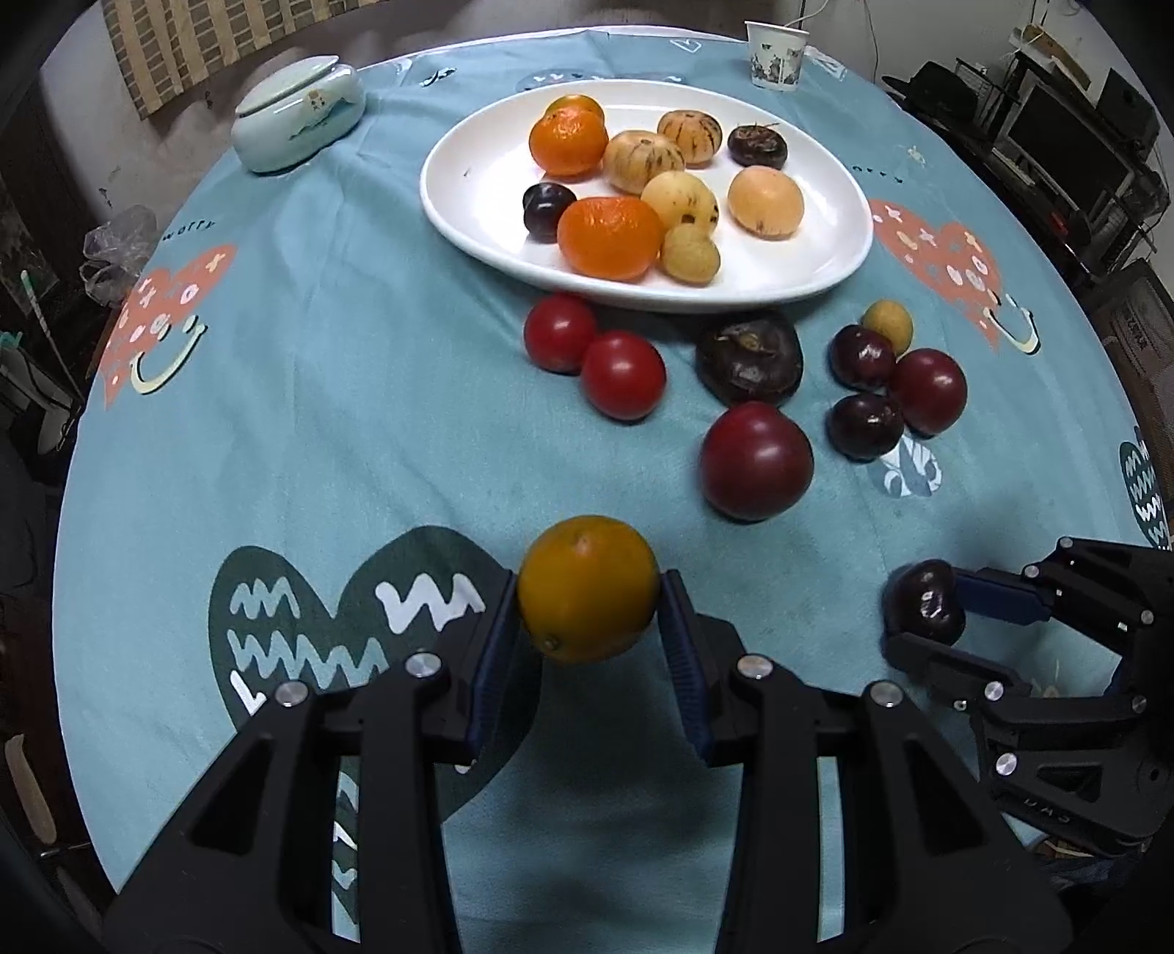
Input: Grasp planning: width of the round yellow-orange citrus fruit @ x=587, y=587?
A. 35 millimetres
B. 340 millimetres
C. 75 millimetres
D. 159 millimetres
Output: A. 35 millimetres
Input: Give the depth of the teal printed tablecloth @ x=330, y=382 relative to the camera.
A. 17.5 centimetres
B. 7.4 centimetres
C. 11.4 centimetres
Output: A. 17.5 centimetres
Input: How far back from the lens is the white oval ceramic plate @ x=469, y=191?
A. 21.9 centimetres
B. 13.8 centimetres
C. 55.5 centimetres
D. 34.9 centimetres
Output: A. 21.9 centimetres
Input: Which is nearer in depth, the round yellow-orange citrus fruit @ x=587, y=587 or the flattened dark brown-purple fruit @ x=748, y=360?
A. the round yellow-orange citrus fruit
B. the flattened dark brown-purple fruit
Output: A. the round yellow-orange citrus fruit
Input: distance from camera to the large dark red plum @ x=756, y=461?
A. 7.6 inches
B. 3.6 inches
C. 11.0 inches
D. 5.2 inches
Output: D. 5.2 inches
